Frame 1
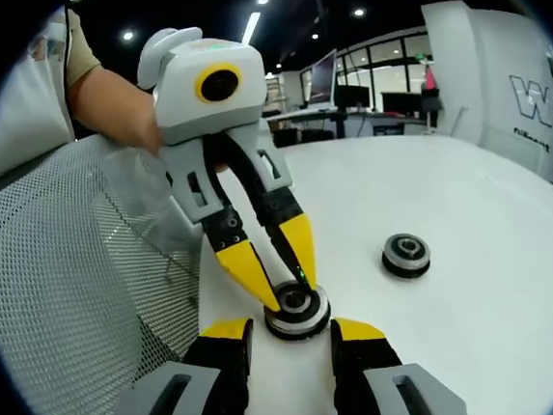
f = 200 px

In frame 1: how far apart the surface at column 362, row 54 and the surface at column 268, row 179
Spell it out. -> Four hundred forty-three centimetres
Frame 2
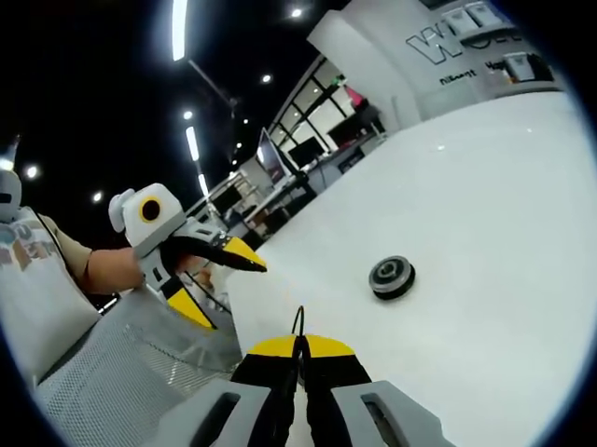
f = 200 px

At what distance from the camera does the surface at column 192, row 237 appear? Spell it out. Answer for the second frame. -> Twenty centimetres
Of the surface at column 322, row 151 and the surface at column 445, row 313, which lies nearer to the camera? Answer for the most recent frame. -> The surface at column 445, row 313
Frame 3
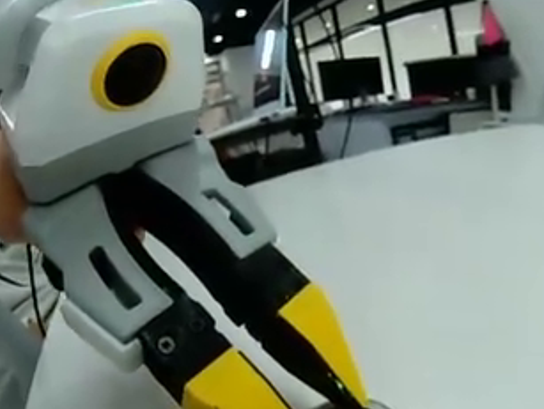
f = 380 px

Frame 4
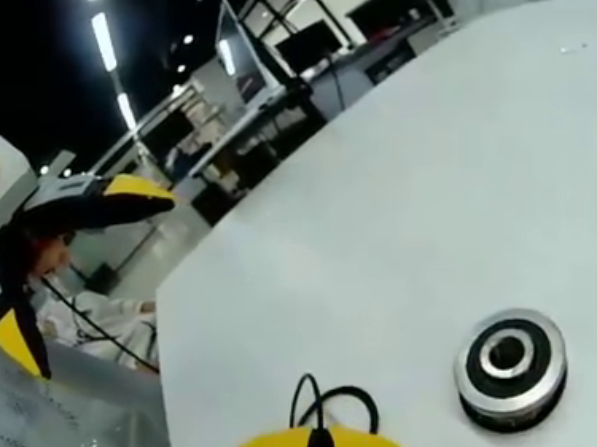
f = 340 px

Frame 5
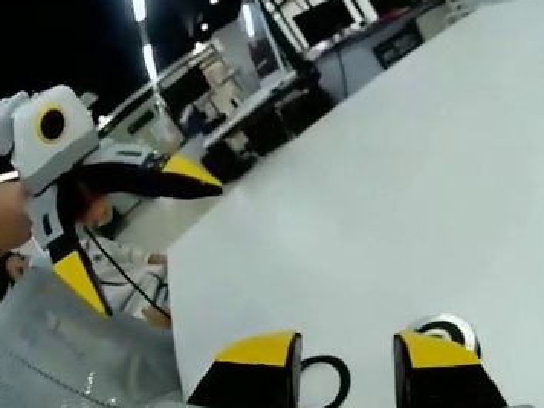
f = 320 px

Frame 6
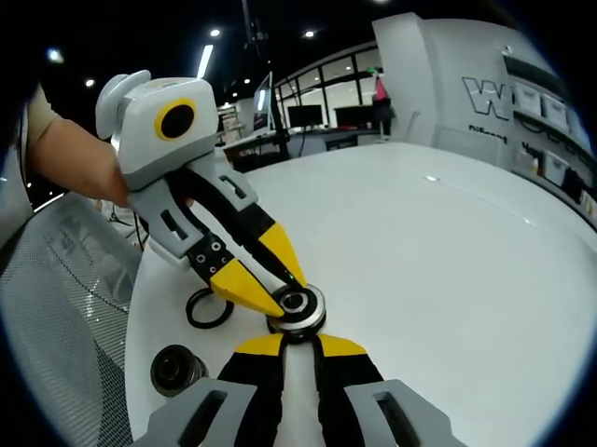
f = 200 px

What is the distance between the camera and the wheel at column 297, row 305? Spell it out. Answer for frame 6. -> Thirteen centimetres
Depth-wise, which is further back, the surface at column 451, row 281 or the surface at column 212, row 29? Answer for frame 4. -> The surface at column 212, row 29
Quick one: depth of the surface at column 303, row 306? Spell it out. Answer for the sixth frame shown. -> Twelve centimetres
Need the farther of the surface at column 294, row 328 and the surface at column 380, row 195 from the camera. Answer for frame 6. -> The surface at column 380, row 195
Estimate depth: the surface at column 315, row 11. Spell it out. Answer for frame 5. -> Two hundred twenty-four centimetres
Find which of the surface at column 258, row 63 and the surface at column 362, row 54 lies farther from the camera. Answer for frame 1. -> The surface at column 362, row 54
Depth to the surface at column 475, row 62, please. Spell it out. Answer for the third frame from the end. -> Forty-four centimetres
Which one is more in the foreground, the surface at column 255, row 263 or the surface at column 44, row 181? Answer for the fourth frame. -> The surface at column 44, row 181
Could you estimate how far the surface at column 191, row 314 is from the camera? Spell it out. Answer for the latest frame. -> Fifteen centimetres
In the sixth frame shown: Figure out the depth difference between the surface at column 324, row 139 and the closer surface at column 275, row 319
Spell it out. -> One hundred seventy-five centimetres
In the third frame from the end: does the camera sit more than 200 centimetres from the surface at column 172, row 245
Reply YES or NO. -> YES
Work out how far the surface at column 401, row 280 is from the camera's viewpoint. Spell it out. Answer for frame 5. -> Twenty-one centimetres
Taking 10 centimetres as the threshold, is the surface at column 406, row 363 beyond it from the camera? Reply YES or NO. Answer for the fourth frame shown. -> YES
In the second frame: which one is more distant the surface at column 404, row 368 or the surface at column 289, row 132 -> The surface at column 289, row 132
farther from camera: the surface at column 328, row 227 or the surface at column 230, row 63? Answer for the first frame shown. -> The surface at column 328, row 227
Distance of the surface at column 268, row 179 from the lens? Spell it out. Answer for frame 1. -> Thirteen centimetres
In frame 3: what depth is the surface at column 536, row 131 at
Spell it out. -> Seventy-seven centimetres
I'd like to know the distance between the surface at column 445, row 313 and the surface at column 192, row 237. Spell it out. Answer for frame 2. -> Twenty-five centimetres
